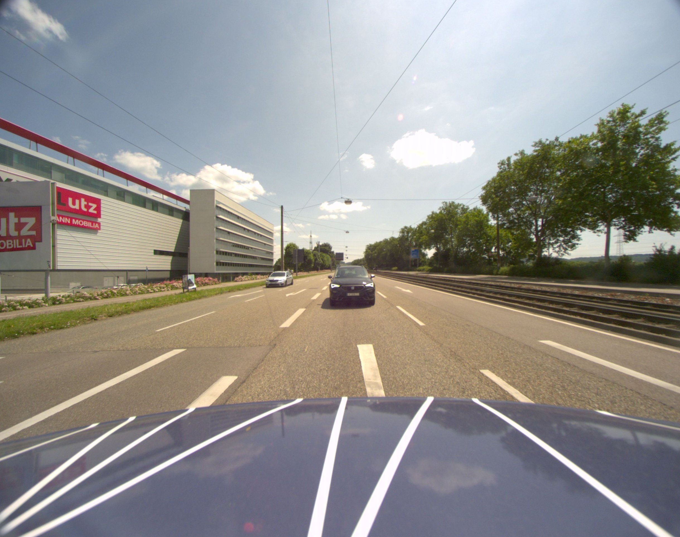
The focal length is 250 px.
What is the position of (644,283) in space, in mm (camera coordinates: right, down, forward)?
(26321, 1282, 21358)

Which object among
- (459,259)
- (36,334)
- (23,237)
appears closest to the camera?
(36,334)

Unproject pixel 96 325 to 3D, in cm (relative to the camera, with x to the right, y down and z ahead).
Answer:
(-818, 191, 869)

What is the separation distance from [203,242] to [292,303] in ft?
246

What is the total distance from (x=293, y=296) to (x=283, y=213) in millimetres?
28258

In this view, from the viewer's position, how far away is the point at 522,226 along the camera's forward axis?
33758 mm

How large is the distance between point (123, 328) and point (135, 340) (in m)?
2.04

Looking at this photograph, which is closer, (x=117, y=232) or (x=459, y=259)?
(x=459, y=259)

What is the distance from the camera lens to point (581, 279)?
2648 centimetres

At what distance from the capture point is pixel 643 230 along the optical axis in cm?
2543

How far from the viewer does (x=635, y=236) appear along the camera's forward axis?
2548cm

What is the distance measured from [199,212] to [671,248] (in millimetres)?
90252

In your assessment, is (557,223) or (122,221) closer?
(557,223)

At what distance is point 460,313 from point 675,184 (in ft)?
106

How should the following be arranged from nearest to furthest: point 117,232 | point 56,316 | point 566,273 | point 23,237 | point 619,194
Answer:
point 56,316 < point 23,237 < point 619,194 < point 566,273 < point 117,232

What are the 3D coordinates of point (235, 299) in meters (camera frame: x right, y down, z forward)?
(-5.98, 1.80, 14.65)

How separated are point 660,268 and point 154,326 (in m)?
34.6

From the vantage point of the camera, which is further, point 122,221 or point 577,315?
point 122,221

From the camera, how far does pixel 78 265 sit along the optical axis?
54.2 m

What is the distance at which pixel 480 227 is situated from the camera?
4901 centimetres

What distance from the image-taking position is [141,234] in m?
70.3

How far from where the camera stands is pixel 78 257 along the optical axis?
54136 mm

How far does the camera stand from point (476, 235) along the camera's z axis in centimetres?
4751
